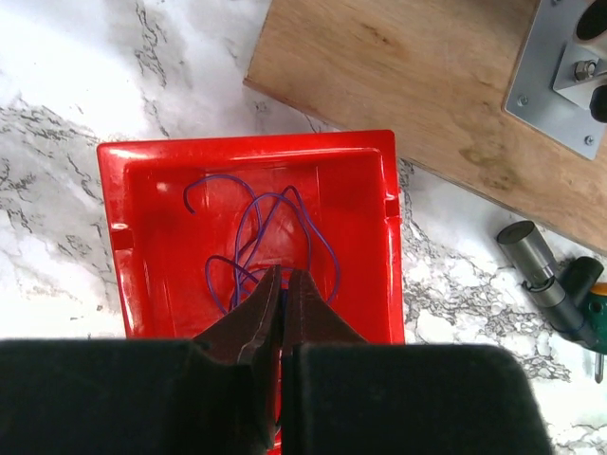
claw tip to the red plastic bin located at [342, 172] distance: 73 mm.
